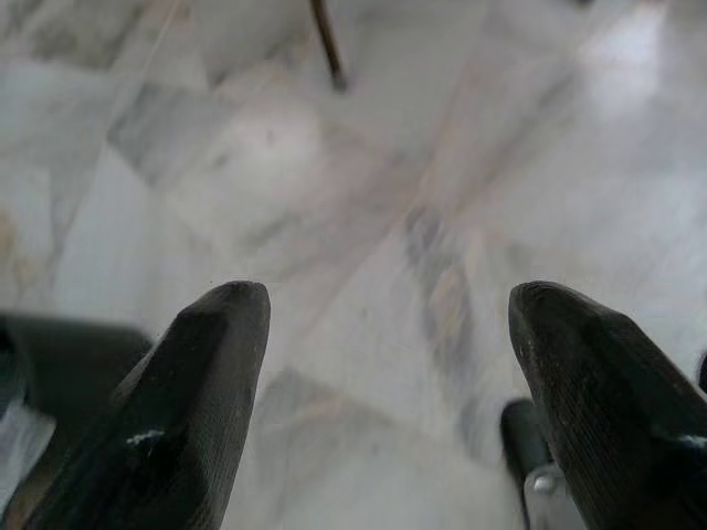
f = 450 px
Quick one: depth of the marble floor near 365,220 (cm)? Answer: 74.7cm
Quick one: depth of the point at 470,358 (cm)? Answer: 66.6cm
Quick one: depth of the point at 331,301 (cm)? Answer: 73.5cm
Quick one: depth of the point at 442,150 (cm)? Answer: 73.7cm
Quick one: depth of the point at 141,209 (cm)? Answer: 87.3cm
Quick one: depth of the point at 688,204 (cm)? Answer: 62.5cm
